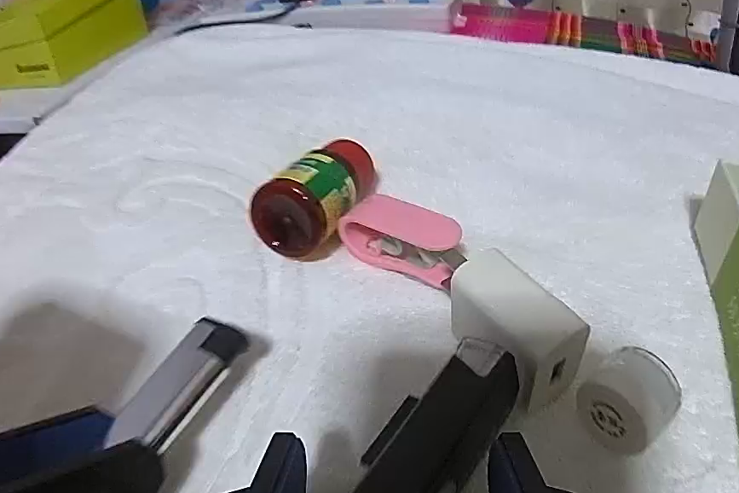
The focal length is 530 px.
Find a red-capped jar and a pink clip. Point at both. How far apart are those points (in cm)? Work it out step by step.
Red-capped jar: pixel (314, 199), depth ≈ 18.0 cm
Pink clip: pixel (404, 234), depth ≈ 17.9 cm
Difference in the image plane ≈ 3.4 cm
Depth difference = 18.0 - 17.9 = 0.1 cm
Distance = sqrt(difference in the image plane^2 + depth difference^2) = sqrt(3.4^2 + 0.1^2) = 3.4 cm
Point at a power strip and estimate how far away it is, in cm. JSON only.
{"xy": [370, 8], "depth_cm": 39.8}
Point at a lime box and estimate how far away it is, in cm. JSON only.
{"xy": [63, 28], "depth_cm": 42.4}
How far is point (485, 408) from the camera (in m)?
0.13
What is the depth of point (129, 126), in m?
0.30
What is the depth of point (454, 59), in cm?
31.4
